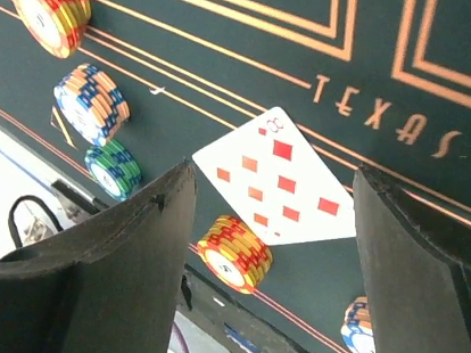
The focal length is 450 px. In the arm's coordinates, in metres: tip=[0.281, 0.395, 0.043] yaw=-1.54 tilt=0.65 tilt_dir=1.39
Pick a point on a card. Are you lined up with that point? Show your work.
Card: at (262, 166)
Going straight down, the gripper lands at: (311, 134)
Error right in the picture ≈ -0.024 m
Error up in the picture ≈ -0.034 m
Picture right, in the arm's axes = (cos(yaw), sin(yaw)) = (cos(-1.54), sin(-1.54)) = (0.031, -1.000)
Picture up, in the arm's axes = (-sin(yaw), cos(yaw)) = (1.000, 0.031)
Move = error right * picture right + error up * picture up = -0.024 * (0.031, -1.000) + (-0.034) * (1.000, 0.031) = (-0.035, 0.023) m
New position = tip + move = (0.281, 0.395) + (-0.035, 0.023) = (0.246, 0.418) m
Length of the move = sqrt((-0.035)^2 + 0.023^2) = 0.042 m
Lined up (within 0.02 m)? 0.042 >= 0.02, so no
